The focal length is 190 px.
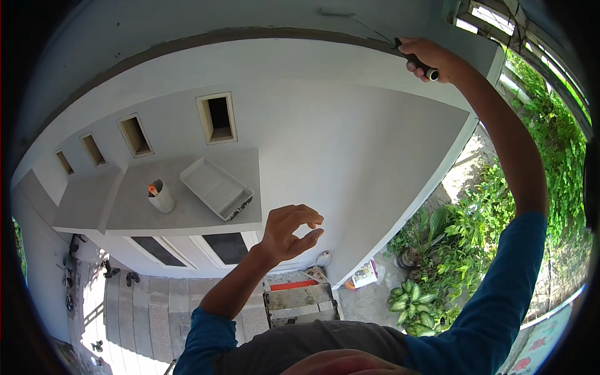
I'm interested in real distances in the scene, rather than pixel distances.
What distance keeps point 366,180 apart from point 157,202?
1.101 m

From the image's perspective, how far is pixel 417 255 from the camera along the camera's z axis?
2.479 meters

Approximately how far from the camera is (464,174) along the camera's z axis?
1.905 metres

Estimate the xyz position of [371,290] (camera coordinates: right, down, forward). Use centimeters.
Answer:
(99.8, 157.4, 246.4)

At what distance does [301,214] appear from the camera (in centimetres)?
27.4

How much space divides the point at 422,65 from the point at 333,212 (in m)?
1.348

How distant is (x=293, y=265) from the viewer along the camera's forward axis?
2637 mm

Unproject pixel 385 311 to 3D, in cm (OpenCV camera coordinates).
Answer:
(122.1, 191.2, 228.9)

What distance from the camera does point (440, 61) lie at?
8.37 inches

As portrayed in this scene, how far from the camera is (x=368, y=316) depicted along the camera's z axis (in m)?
2.180

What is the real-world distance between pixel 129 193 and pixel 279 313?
2.310 m

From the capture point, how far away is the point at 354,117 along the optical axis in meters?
0.743

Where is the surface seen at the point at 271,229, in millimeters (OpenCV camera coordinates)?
(-50, 65, 280)

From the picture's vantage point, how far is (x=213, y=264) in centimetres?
196.5

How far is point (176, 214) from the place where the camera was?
62.0 centimetres

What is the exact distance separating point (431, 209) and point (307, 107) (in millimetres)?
2911

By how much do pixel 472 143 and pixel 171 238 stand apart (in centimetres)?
348.2
